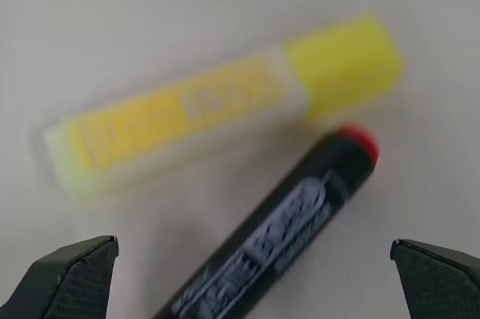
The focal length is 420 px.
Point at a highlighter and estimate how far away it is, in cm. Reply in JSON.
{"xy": [104, 150], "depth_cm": 12.0}
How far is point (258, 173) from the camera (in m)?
0.131
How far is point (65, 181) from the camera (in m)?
0.123
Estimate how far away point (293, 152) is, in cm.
13.4
